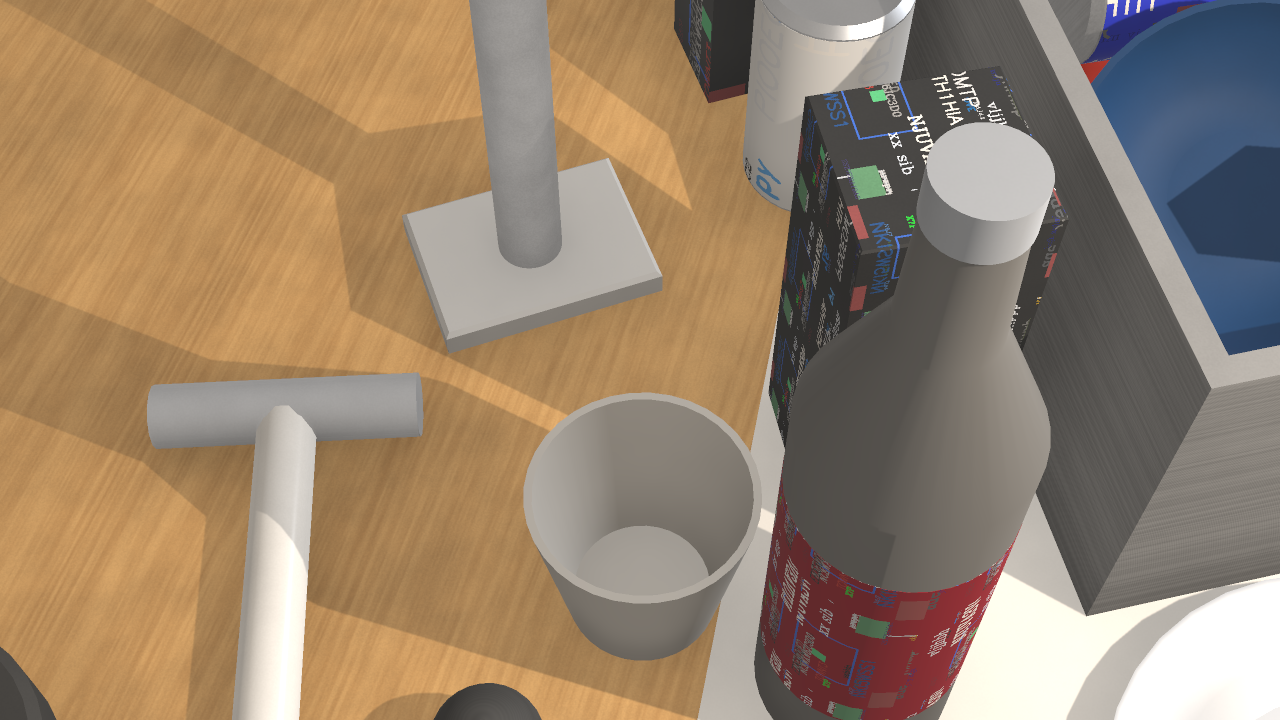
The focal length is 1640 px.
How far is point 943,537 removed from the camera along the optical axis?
1.514 feet

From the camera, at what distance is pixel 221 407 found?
0.673 m

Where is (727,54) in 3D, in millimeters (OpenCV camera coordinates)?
(41, -144, 772)

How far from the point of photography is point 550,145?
0.667 m

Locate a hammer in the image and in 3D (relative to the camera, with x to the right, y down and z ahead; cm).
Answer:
(280, 497), at (-14.3, 5.5, 65.1)

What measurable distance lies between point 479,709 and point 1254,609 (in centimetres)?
29.7

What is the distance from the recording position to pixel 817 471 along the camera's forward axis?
1.540ft

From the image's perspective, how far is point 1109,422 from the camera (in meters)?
0.590

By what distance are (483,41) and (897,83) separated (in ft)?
0.521

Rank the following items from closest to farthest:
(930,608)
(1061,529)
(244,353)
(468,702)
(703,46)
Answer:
(930,608), (468,702), (1061,529), (244,353), (703,46)

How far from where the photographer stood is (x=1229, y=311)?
0.657 metres

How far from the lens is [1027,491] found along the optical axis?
1.532ft

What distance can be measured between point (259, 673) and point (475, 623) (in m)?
0.087

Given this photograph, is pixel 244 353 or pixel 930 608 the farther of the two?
pixel 244 353

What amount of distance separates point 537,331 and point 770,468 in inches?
4.79

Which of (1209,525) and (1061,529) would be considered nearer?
(1209,525)

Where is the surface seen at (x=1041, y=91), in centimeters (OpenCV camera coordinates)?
(14.5, -9.7, 59.4)

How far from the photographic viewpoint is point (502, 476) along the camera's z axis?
2.248 ft
